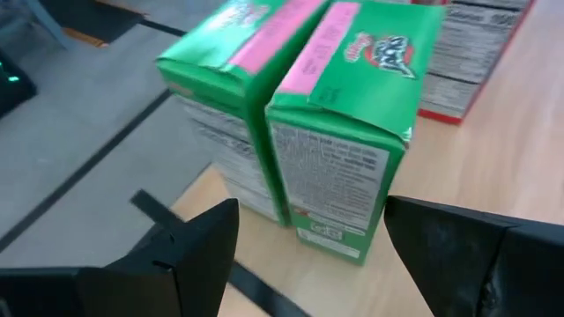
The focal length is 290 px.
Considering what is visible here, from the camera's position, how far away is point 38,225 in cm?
137.8

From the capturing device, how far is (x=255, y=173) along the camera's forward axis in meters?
0.136

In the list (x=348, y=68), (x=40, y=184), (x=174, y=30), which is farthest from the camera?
(x=174, y=30)

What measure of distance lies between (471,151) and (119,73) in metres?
2.318

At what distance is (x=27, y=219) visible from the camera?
140.2 cm

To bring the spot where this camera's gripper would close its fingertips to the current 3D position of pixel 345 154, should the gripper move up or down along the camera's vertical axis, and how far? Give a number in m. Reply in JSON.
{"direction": "up", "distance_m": 0.021}

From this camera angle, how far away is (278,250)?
0.183 metres

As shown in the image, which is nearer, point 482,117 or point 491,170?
point 491,170

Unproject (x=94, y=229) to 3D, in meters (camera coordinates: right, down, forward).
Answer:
(-0.893, 0.321, 1.330)

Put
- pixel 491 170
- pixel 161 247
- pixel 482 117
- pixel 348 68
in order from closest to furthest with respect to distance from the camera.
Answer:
pixel 161 247
pixel 348 68
pixel 491 170
pixel 482 117

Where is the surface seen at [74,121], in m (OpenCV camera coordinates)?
(-1.323, -0.248, 1.779)

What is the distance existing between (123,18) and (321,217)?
2874 mm

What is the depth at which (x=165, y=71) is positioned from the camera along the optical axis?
4.06 inches

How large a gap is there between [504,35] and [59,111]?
235.6cm

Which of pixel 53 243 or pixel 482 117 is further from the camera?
pixel 53 243

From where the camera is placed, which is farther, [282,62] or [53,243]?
[53,243]

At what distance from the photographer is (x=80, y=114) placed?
5.963 feet

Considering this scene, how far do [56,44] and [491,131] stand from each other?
10.002 ft

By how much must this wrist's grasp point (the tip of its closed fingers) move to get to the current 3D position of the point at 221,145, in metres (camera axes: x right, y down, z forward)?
(-0.039, -0.026, 0.021)

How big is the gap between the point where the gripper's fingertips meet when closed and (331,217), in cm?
2.1

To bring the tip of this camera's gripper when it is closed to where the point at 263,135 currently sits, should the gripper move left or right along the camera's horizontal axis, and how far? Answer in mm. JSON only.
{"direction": "left", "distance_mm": 18}

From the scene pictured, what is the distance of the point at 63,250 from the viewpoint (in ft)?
4.223

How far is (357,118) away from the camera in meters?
0.077

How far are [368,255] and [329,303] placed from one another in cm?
3.7

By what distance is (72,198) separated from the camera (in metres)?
1.447

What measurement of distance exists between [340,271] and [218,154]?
10.0 cm

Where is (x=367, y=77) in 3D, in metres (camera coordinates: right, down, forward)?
(0.025, -0.025, 0.085)
